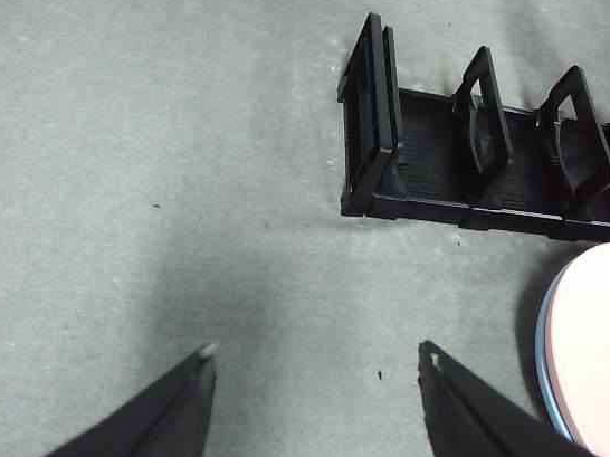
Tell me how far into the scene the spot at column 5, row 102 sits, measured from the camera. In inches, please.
13.7

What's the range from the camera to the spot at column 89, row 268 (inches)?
12.1

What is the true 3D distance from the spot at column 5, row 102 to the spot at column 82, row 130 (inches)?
2.1

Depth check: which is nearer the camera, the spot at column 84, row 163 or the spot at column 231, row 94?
spot at column 84, row 163

